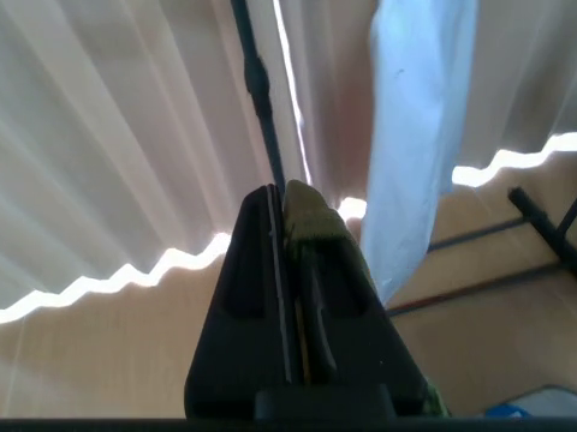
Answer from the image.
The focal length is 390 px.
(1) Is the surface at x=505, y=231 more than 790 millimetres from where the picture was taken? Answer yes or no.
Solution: yes
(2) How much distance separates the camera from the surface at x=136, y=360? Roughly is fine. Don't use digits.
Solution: one thousand eighty-eight millimetres
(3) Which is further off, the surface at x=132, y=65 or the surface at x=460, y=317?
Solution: the surface at x=460, y=317
